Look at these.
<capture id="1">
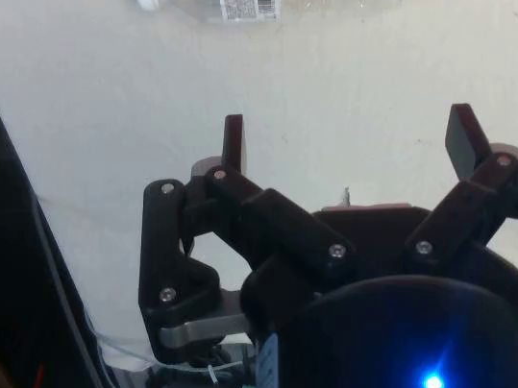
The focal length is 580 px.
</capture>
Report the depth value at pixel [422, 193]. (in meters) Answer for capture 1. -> 0.711 m
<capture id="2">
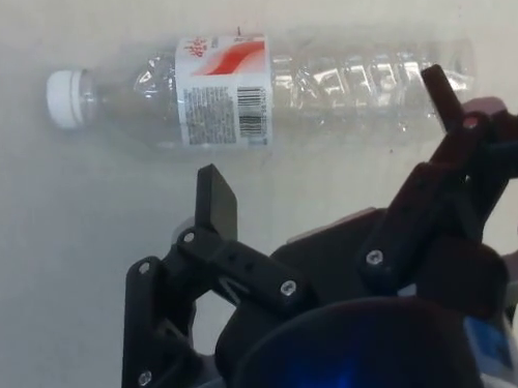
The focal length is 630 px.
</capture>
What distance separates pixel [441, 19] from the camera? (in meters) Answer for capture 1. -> 0.563 m
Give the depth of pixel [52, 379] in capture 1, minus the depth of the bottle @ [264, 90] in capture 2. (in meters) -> 1.901 m
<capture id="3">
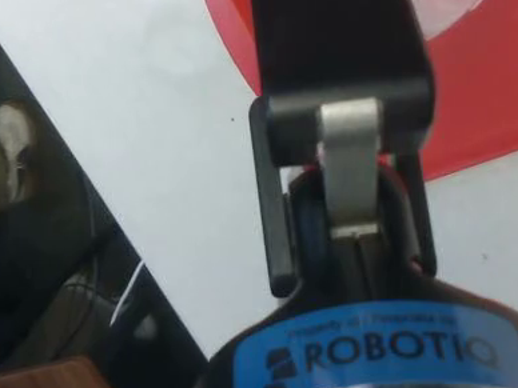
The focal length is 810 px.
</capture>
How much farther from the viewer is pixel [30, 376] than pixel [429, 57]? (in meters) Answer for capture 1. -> 1.683 m
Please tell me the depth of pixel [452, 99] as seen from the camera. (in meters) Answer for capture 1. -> 0.623 m
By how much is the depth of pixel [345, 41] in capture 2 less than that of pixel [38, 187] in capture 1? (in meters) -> 0.334 m
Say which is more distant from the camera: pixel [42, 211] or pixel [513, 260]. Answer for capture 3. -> Pixel [42, 211]
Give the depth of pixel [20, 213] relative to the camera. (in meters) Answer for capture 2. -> 0.424 m
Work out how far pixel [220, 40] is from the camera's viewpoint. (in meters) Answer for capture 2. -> 0.336 m
